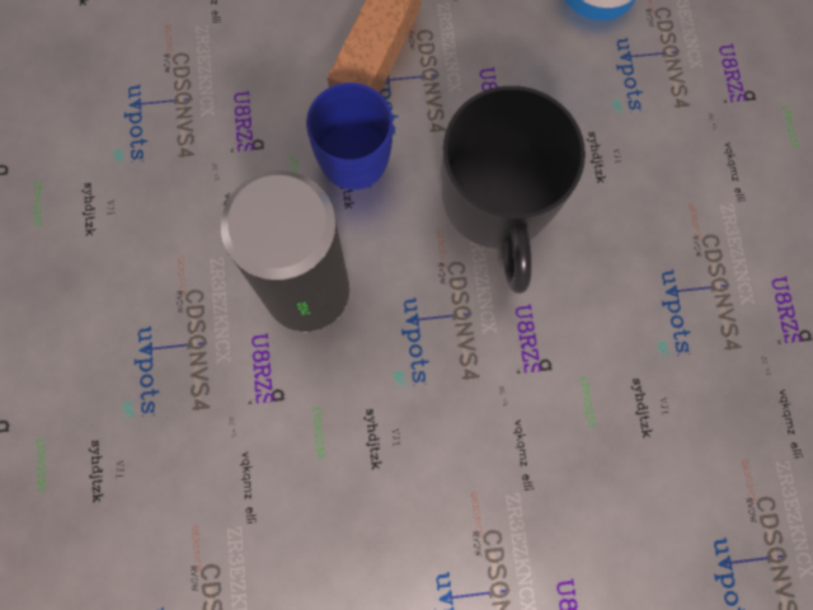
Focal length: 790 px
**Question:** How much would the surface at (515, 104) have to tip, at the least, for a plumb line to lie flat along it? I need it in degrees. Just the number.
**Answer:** 2

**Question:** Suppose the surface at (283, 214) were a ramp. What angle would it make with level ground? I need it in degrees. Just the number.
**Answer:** 0

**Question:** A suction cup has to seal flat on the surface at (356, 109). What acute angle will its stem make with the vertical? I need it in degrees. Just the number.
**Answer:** 86

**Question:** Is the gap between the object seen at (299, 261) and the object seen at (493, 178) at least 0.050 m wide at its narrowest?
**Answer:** yes

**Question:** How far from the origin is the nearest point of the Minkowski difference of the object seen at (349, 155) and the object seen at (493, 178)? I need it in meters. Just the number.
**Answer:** 0.031

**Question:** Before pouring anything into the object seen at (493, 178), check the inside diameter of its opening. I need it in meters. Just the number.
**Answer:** 0.075

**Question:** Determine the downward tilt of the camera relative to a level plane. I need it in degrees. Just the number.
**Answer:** 77

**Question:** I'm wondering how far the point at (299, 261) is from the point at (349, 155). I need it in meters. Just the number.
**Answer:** 0.166

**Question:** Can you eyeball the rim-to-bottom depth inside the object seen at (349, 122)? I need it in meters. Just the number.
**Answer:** 0.045

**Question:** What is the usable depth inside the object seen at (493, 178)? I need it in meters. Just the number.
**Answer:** 0.061

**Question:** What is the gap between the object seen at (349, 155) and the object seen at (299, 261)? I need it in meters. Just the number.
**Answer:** 0.041

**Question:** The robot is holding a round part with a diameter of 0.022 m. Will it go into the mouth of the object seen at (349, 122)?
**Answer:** yes

